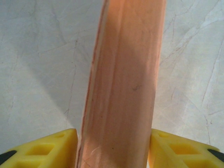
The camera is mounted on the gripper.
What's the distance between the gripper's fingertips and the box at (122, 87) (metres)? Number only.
0.04

